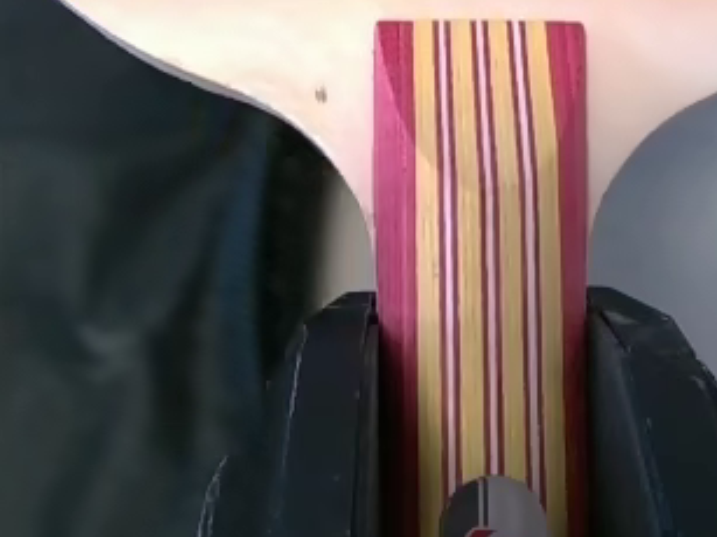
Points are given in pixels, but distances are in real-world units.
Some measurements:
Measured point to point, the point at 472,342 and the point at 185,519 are 0.08 m apart.
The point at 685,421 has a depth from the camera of 0.09 m.
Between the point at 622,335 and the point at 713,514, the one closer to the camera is the point at 713,514.
